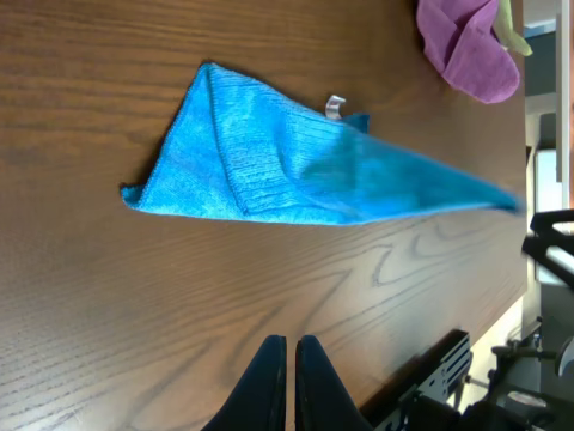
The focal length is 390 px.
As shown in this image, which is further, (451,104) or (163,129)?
(451,104)

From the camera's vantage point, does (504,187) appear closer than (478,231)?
No

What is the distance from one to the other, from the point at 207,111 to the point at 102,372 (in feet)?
0.737

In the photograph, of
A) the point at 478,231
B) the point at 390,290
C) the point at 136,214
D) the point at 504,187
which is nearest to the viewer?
the point at 136,214

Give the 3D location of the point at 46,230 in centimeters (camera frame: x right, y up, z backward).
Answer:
(-16.5, -1.0, -26.5)

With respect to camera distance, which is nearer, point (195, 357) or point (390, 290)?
point (195, 357)

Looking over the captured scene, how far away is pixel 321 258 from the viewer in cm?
44.5

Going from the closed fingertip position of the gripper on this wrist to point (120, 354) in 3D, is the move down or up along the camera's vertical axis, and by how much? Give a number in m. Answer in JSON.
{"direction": "down", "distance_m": 0.075}

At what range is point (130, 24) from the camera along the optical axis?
292 millimetres

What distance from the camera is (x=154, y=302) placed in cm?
31.9

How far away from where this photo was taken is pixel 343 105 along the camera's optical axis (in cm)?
45.3

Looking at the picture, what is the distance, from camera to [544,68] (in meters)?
1.342

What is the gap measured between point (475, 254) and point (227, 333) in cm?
53.5

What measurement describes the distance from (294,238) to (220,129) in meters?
0.142

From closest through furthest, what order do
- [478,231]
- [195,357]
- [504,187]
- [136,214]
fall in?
1. [136,214]
2. [195,357]
3. [478,231]
4. [504,187]

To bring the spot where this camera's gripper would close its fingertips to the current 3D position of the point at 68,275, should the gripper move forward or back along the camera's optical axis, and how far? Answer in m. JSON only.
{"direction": "forward", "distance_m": 0.181}

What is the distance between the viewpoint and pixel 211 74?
13.05 inches

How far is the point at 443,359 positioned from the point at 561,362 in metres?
1.602

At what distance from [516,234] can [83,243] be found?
2.839ft

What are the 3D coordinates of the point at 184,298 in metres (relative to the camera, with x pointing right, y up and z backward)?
(-0.089, -0.072, -0.337)

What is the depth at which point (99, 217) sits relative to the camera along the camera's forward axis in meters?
0.287

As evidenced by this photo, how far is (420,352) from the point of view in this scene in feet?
1.993

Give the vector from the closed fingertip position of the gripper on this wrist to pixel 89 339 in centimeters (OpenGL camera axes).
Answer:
(-14.7, -5.8, -19.3)

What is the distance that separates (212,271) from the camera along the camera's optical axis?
353 millimetres

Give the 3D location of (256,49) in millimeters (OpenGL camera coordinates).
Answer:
(-29, 157, -368)

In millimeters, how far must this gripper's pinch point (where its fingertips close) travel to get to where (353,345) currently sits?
429

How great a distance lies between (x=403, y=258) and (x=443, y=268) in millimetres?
123
